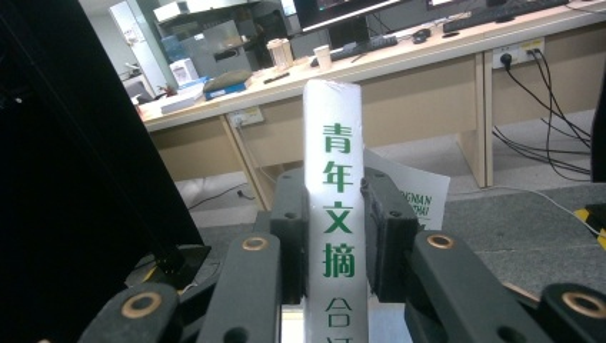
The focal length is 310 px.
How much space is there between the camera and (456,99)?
134.7 centimetres

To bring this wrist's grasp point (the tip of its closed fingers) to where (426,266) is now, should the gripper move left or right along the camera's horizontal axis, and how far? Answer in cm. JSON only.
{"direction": "right", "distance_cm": 1.8}

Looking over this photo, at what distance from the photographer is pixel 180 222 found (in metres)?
1.501

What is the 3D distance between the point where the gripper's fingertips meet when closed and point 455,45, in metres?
1.364

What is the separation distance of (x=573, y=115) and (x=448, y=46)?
69.6 cm

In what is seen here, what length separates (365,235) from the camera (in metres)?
0.096

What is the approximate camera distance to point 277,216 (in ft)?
0.263

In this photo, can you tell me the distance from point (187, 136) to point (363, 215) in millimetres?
1734

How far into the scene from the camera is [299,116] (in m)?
1.515

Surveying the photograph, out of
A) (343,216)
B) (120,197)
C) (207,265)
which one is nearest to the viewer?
(343,216)

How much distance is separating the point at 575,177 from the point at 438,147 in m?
0.721

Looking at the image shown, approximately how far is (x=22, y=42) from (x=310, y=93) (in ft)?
4.775

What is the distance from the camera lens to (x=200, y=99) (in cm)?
168.7

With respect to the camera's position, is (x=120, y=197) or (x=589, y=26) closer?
(x=589, y=26)

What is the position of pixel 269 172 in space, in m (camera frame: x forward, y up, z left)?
(1.877, -0.001, 0.202)

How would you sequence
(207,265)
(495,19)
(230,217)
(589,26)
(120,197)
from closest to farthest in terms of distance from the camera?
1. (589,26)
2. (495,19)
3. (120,197)
4. (207,265)
5. (230,217)

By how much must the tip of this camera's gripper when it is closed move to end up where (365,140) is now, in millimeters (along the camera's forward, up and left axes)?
(1417, 160, -297)

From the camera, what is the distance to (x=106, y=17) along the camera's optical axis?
4.432m

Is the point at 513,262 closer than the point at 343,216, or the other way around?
the point at 343,216

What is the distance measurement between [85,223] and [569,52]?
6.876ft

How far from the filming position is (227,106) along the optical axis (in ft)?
5.073

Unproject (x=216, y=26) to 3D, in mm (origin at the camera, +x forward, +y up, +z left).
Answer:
(4737, 2230, 1322)

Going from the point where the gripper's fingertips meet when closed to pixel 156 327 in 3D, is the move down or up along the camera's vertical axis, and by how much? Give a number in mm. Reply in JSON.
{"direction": "down", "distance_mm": 20}

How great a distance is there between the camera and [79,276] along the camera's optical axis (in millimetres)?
1323

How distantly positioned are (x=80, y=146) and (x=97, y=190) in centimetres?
25.0

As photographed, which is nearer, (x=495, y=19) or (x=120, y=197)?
(x=495, y=19)

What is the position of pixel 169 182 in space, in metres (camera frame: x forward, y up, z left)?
(1.391, -0.045, 0.599)
